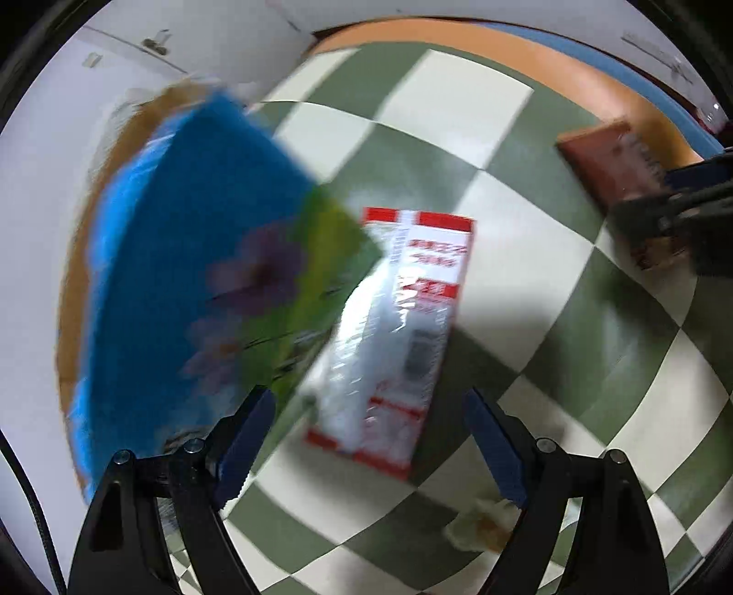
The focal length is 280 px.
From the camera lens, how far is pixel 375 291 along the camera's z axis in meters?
0.148

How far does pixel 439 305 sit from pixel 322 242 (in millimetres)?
67

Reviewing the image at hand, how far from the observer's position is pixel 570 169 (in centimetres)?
11.2

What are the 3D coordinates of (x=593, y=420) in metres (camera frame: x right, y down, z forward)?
(0.121, 0.059, 0.106)

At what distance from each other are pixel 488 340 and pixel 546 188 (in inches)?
3.50

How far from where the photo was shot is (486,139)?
13.0cm

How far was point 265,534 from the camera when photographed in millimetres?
166

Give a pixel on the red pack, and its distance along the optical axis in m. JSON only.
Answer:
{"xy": [399, 339], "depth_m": 0.144}

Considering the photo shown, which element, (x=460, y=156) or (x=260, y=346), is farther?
(x=460, y=156)

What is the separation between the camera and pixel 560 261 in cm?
11.6

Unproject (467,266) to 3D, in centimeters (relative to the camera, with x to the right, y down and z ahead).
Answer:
(5.0, -2.2, 13.5)

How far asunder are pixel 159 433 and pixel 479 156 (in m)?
0.205

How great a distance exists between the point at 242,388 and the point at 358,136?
165 millimetres

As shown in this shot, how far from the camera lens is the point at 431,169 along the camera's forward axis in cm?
14.3

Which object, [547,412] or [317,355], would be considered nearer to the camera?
[547,412]

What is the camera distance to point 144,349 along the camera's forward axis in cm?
6.2

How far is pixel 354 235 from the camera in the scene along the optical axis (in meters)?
0.119

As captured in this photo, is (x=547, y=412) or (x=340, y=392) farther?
(x=340, y=392)
